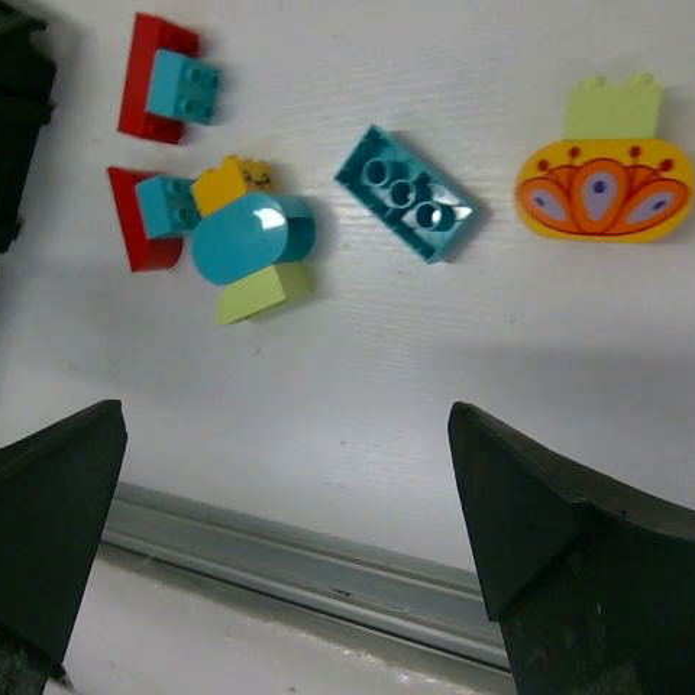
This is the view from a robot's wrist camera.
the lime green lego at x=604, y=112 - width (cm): 2
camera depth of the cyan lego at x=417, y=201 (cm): 26
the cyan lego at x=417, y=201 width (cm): 3
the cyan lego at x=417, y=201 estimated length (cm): 7
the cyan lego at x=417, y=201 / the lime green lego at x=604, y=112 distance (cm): 8
